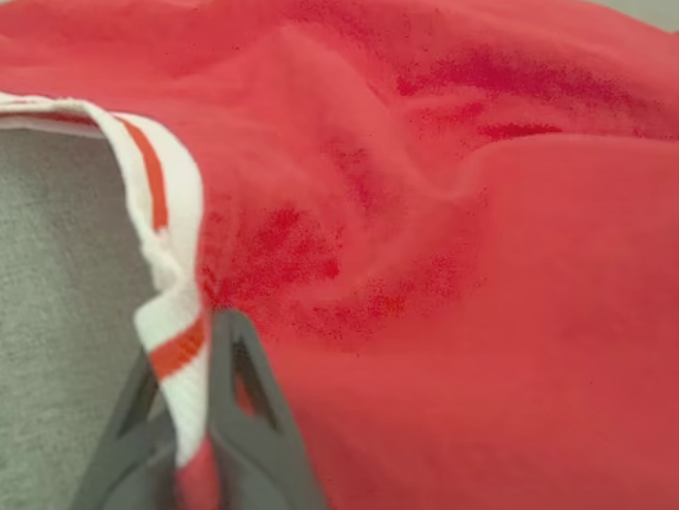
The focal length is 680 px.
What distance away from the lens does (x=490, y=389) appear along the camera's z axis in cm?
14.1

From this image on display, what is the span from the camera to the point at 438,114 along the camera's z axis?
228mm

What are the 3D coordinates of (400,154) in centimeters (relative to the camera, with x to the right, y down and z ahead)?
(1.5, -2.6, 19.2)

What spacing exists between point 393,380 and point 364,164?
0.07 meters

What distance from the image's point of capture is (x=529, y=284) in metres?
0.17

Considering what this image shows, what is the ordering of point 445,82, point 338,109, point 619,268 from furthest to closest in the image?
point 445,82 > point 338,109 > point 619,268

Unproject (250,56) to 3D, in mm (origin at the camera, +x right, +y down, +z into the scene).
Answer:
(-31, -68, 237)

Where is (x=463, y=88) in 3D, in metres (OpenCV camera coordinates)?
(0.039, -0.054, 0.240)

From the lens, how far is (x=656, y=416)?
0.474 feet

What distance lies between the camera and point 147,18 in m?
0.24

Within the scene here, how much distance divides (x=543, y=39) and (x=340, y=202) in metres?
0.10

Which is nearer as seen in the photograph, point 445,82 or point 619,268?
point 619,268

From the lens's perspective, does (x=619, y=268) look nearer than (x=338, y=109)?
Yes

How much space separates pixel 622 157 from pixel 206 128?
0.11 metres

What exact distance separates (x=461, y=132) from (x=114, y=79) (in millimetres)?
111

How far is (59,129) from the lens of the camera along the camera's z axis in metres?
0.20

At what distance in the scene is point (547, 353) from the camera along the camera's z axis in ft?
0.51

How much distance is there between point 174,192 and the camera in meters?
0.14

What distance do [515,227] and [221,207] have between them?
0.07 m

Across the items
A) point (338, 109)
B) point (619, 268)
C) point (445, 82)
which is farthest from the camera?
point (445, 82)

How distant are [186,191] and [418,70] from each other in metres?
0.12

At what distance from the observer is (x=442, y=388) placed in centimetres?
13.8
